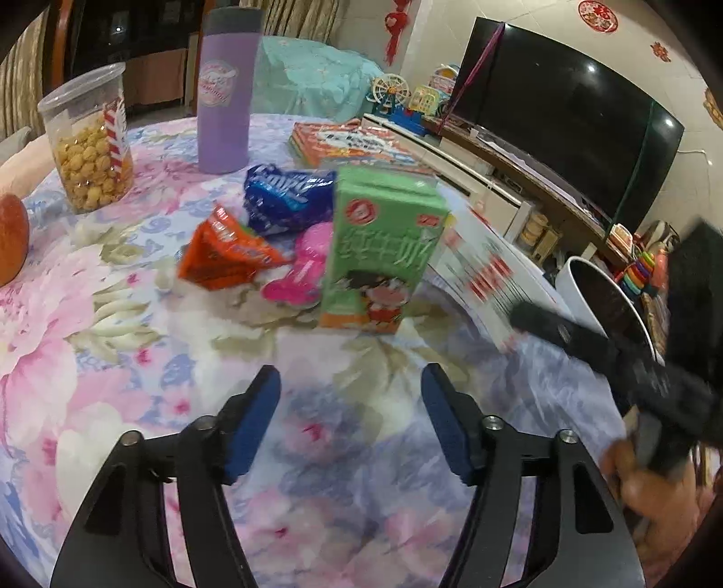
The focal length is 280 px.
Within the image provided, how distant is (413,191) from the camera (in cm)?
11.0

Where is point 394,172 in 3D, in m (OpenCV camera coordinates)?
(0.054, -0.145, 0.297)

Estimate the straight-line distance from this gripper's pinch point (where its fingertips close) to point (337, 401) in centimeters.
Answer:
1.8

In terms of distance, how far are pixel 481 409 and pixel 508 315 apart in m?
0.060

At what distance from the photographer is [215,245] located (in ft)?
0.428

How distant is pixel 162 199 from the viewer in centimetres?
22.0

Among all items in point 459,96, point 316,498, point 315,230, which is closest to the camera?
point 316,498

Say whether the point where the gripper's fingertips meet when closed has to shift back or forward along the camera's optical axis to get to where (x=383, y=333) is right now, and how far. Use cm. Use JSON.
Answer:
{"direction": "forward", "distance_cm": 3.5}

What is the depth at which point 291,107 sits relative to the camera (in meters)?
1.344

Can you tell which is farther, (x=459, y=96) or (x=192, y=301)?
(x=459, y=96)

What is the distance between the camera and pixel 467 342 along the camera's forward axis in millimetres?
175

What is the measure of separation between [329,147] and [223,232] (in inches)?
8.63

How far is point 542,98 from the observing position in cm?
82.9

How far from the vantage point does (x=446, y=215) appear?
108 mm

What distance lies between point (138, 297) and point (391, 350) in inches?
6.45

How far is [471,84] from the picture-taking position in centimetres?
103.3

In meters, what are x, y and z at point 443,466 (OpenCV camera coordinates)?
(0.050, 0.087, 0.119)

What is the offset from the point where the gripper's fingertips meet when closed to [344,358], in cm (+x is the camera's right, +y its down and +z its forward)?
(-0.2, -0.1, 1.9)

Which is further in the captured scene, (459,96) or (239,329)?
(459,96)

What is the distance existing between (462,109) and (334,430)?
1.622 m

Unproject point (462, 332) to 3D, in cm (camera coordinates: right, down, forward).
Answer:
(7.9, 2.4, 18.0)

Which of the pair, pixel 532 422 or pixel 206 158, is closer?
pixel 532 422

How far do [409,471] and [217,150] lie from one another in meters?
0.330

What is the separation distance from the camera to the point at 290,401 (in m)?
0.128

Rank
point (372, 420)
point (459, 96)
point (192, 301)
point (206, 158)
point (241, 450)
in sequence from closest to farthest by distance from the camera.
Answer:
point (241, 450)
point (372, 420)
point (192, 301)
point (206, 158)
point (459, 96)

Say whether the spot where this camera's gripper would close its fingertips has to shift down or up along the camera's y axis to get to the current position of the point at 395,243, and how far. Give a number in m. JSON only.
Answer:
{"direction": "up", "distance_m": 0.058}

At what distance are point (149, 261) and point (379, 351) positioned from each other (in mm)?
174
